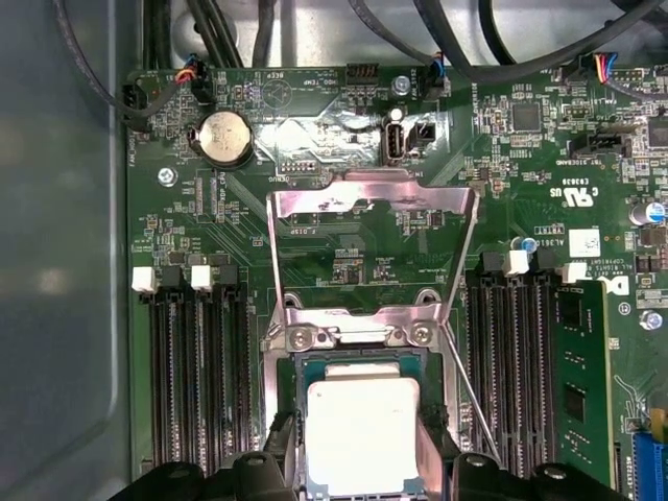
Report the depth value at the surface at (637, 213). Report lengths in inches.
Approximately 6.6 inches.
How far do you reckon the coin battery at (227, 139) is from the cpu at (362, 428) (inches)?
Approximately 4.8 inches.
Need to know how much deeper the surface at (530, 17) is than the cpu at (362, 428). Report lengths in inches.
Approximately 1.3 inches.
